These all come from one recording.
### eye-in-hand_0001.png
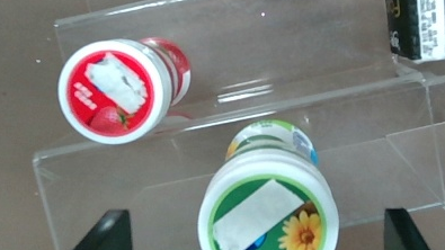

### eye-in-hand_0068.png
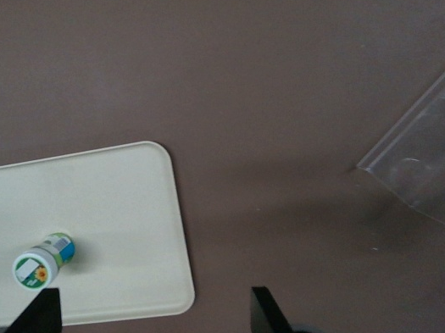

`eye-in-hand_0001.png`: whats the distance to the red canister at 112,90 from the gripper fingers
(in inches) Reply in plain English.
I'd put it at 4.4 inches.
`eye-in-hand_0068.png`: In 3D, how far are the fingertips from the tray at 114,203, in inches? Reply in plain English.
The fingertips are 13.5 inches from the tray at 114,203.
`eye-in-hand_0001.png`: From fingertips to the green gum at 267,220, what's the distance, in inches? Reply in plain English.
Roughly 0.5 inches.
